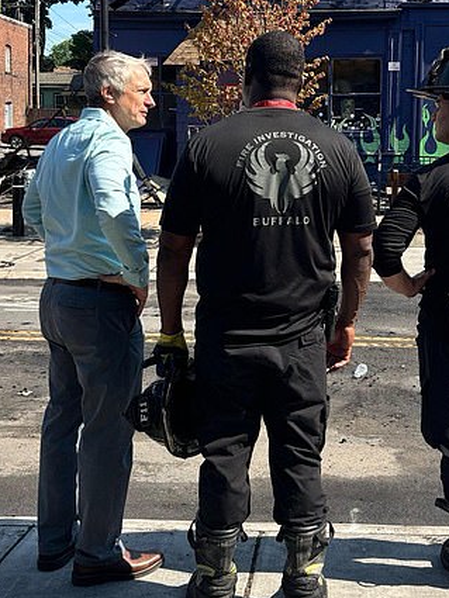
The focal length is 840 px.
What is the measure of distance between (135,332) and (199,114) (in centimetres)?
1292

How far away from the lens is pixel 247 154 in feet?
9.41

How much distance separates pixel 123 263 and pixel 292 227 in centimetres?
68

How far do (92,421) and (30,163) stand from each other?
68.3 feet

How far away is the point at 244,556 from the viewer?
3.71 m

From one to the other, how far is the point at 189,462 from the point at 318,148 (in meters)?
2.72

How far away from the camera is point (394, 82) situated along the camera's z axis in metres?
20.4

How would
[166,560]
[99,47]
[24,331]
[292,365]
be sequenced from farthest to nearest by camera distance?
[99,47]
[24,331]
[166,560]
[292,365]

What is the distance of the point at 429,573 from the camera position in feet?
11.5

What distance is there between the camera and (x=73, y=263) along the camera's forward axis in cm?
325

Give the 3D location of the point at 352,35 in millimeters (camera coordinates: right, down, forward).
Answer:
(3149, -6515, 20153)

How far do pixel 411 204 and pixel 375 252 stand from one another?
25cm

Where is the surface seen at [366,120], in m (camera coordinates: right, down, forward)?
(3.57, -4.51, 20.71)

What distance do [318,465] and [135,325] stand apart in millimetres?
887

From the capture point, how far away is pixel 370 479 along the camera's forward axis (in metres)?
4.74

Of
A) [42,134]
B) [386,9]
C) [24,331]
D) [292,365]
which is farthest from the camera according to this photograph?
[42,134]

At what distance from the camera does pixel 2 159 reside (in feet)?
78.9

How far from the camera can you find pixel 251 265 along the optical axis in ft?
9.59

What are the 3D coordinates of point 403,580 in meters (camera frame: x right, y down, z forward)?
(0.73, 1.13, 3.48)

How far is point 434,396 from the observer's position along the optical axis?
337 cm

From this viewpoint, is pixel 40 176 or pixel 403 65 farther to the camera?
pixel 403 65

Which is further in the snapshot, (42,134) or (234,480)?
(42,134)

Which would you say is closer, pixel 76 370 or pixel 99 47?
pixel 76 370
